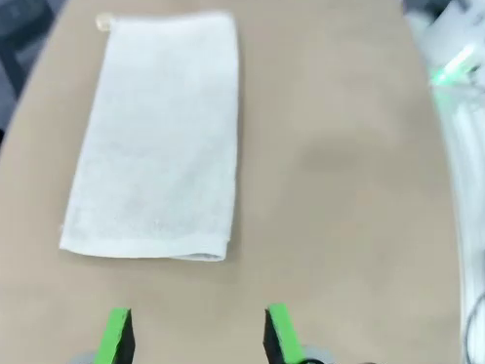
Give me the range from the camera to the white towel at pixel [153, 192]. In metres, please. Tell me briefly. Looks like 0.381 meters.
Planning a pinch grasp on the white towel at pixel [153, 192]: how wide is it, in metres? Tell me briefly. Probably around 0.180 meters.
